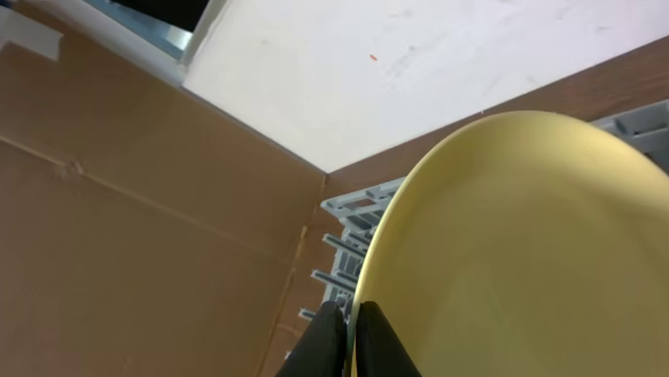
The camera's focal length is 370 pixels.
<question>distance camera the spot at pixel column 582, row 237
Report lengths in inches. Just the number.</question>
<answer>6</answer>
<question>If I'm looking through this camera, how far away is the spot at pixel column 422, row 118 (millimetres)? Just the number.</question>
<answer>592</answer>
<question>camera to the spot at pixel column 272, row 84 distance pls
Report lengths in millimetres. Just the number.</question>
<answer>631</answer>
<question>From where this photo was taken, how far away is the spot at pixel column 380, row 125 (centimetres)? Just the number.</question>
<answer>64</answer>
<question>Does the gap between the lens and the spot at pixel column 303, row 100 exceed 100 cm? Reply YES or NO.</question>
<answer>NO.</answer>
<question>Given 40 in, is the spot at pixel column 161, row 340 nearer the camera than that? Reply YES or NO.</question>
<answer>YES.</answer>
